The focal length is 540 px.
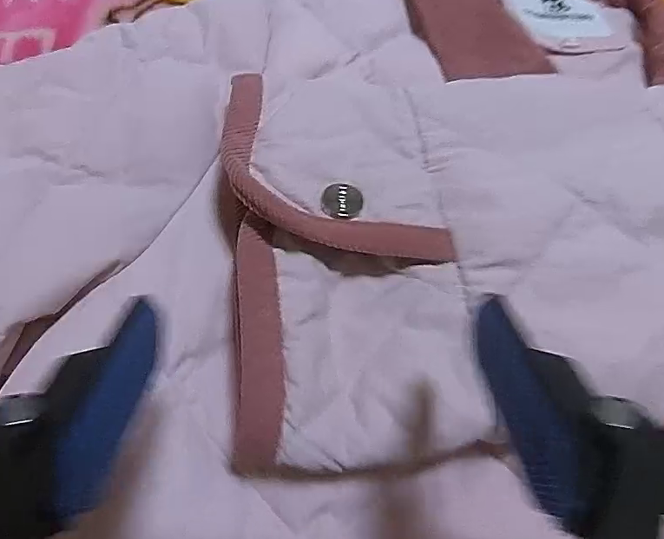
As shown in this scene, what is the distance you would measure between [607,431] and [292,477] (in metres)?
0.11

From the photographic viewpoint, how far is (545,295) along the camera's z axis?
17.2 centimetres

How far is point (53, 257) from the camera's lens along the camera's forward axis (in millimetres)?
169

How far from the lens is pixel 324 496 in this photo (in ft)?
0.53

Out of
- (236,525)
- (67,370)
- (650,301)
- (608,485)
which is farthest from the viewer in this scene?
(650,301)

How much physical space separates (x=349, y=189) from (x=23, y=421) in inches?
5.28

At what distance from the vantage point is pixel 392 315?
0.557 ft

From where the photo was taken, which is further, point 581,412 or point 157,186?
point 157,186

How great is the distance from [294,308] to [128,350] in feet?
0.22

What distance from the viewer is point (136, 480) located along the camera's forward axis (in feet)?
0.49

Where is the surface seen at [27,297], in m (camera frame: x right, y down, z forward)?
(-0.102, 0.013, 0.160)

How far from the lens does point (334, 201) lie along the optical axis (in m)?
0.18

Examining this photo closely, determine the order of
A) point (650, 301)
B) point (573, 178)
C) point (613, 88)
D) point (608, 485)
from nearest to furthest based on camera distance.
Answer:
point (608, 485), point (650, 301), point (573, 178), point (613, 88)

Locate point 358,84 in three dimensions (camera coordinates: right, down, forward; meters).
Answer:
(0.012, -0.080, 0.221)

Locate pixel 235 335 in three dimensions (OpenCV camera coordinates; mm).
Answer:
(-32, 23, 176)

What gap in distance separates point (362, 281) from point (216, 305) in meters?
0.05

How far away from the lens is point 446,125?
20.7cm

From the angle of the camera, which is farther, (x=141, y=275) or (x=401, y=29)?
(x=401, y=29)

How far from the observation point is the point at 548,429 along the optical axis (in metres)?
0.08

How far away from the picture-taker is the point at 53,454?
0.07 m

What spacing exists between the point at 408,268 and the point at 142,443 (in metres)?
0.10

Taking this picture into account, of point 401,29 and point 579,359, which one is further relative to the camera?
point 401,29
